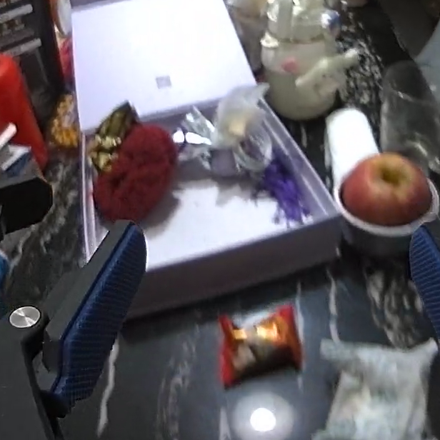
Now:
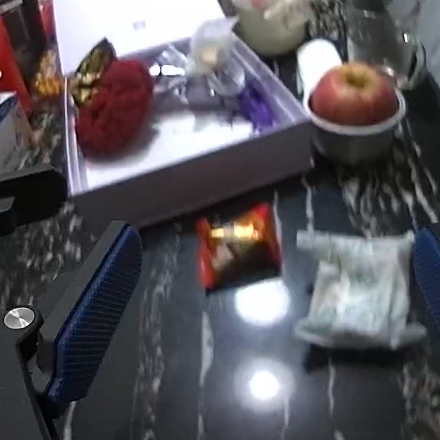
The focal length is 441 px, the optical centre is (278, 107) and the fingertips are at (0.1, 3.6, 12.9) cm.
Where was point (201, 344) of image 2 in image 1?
[218, 439]
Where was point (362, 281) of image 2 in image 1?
[383, 397]
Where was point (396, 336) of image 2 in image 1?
out of view
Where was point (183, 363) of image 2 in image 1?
out of view
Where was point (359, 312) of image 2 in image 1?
[378, 427]
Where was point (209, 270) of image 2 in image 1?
[229, 367]
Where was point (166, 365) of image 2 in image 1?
out of view
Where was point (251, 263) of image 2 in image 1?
[272, 365]
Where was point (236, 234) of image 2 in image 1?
[259, 336]
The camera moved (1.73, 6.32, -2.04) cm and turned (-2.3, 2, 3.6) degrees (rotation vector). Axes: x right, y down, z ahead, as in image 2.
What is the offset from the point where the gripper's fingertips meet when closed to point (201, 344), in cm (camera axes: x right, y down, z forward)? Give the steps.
Match in image 1: (218, 439)
Lens distortion: too large to triangulate
Estimated depth: about 27.9 cm
Right of the camera: about -5.5 cm
Down from the camera: about 17.0 cm
From the fingertips = (right, down, depth) - fingertips = (-5.5, 17.0, 27.9) - (0.1, 3.6, 12.9) = (-5.6, 13.4, 15.0) cm
Would closing now pinch that exact spot? no
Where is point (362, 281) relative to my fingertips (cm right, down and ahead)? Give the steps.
Match in image 1: (383, 397)
Lens distortion: too large to triangulate
Estimated depth: about 27.0 cm
Right of the camera: about 5.5 cm
Down from the camera: about 11.5 cm
From the fingertips = (right, down, depth) - fingertips = (5.5, 11.5, 27.0) - (0.1, 3.6, 12.9) = (5.4, 7.9, 14.1) cm
Would closing now pinch that exact spot? no
